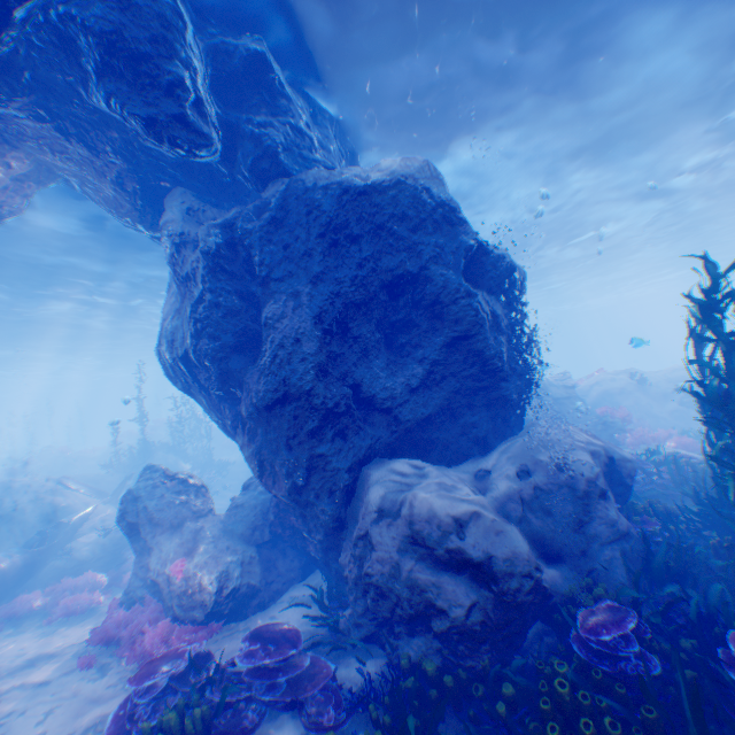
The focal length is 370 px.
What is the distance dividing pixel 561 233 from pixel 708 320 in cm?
2090

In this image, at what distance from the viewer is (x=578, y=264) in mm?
33500

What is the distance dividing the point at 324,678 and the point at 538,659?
340 cm

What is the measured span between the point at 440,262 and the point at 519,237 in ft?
60.8

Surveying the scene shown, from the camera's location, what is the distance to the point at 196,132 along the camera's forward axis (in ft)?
22.4

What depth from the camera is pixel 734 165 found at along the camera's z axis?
17812mm

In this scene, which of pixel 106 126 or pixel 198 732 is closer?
pixel 198 732

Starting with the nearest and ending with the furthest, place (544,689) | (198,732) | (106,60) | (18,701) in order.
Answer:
(544,689)
(198,732)
(106,60)
(18,701)

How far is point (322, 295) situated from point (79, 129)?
584cm

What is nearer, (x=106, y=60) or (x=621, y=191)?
(x=106, y=60)

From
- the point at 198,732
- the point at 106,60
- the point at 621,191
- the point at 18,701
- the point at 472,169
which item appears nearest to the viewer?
the point at 198,732

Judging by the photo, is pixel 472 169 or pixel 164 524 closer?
pixel 164 524

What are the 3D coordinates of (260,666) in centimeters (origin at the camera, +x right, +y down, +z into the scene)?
(-177, 493, 605)

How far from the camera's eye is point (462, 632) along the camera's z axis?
213 inches

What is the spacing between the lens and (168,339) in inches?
387

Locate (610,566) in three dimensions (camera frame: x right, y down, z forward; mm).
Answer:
(4291, 3520, 6492)

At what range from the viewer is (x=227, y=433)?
11.2 meters

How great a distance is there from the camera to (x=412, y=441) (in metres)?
8.59

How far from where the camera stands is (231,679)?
6355 millimetres

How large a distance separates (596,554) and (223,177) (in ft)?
37.4

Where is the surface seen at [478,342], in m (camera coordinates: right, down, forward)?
(2.43, -0.54, 8.06)

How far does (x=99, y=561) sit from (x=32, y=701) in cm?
858

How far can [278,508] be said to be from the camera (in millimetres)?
9430
